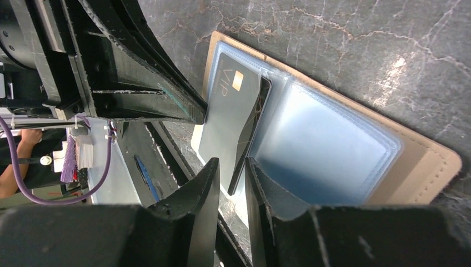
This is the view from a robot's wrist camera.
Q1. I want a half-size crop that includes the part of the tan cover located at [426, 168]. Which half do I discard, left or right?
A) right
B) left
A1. B

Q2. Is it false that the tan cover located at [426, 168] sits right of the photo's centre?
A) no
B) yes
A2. A

